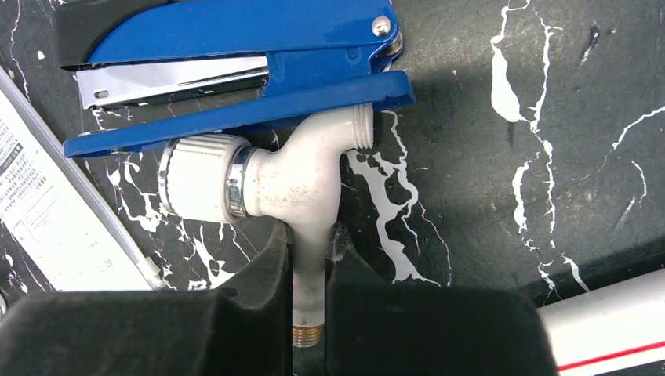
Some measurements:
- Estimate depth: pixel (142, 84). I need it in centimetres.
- 13.6 centimetres
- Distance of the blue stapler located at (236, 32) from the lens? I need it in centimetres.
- 11.6 centimetres
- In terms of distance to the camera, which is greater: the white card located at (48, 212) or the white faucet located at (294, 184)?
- the white card
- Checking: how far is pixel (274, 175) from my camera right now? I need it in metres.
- 0.126 metres
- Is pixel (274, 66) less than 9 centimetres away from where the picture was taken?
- no
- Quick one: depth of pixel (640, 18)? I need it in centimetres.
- 10.7 centimetres
